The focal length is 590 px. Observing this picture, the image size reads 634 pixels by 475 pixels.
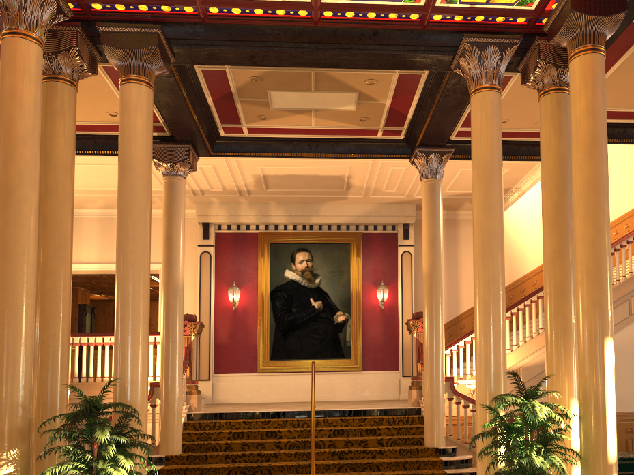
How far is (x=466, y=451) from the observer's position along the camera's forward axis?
9.13m

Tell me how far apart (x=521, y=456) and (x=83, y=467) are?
13.5 feet

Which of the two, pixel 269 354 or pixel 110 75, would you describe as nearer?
pixel 110 75

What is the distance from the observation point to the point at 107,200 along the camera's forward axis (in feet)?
47.9

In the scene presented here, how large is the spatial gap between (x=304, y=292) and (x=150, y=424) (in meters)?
5.28

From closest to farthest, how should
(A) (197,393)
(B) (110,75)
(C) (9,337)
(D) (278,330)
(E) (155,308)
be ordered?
1. (C) (9,337)
2. (B) (110,75)
3. (A) (197,393)
4. (D) (278,330)
5. (E) (155,308)

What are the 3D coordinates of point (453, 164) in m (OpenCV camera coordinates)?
(2.71, -1.44, 12.12)

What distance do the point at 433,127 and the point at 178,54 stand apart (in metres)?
3.89

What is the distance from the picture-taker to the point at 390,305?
14542 mm

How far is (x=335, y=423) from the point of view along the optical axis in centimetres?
993

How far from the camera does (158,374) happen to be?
35.0ft

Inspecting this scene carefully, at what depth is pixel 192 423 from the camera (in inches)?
391

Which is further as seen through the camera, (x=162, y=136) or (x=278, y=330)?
(x=278, y=330)

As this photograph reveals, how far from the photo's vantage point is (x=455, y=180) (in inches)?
515

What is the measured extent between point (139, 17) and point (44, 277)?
3.07 meters

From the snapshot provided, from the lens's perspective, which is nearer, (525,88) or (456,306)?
(525,88)

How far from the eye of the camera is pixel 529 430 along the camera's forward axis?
5.36m

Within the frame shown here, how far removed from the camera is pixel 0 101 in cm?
607

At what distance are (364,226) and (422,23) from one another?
26.4ft

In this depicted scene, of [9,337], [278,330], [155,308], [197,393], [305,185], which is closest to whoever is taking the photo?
[9,337]

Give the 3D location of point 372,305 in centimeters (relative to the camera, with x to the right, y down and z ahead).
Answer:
(137, 167, 1454)

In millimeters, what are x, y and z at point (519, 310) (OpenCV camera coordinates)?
(3844, 1357, 10954)

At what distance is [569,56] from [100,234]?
1194cm
